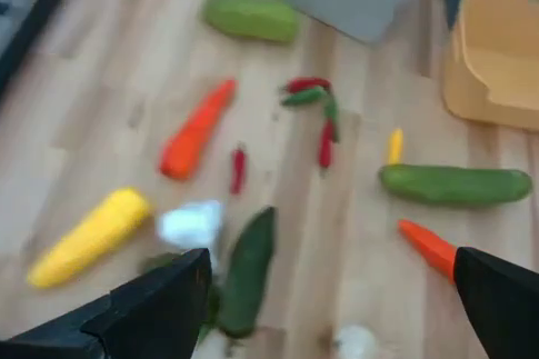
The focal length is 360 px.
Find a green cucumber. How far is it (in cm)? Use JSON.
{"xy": [456, 187], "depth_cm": 37.6}
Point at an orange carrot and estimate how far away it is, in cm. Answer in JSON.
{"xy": [181, 151], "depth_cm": 36.1}
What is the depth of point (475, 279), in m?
0.096
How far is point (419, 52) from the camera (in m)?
0.489
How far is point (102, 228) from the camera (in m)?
0.323
